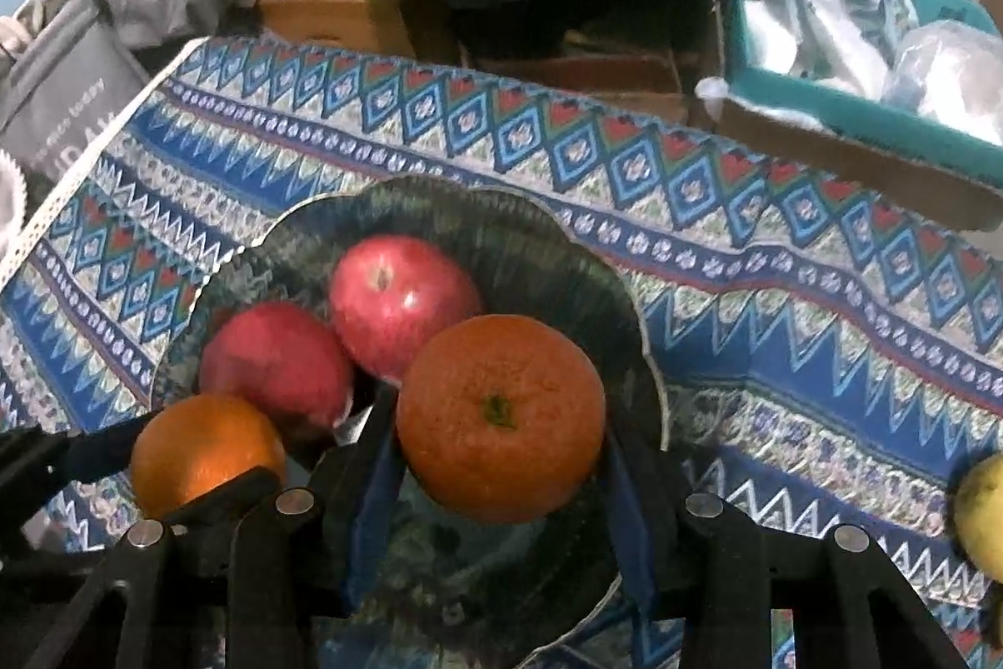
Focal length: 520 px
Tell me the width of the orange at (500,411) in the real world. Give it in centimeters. 4.0
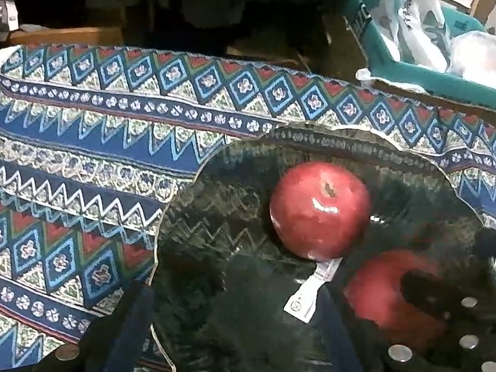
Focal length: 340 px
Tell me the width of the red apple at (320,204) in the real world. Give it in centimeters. 6.4
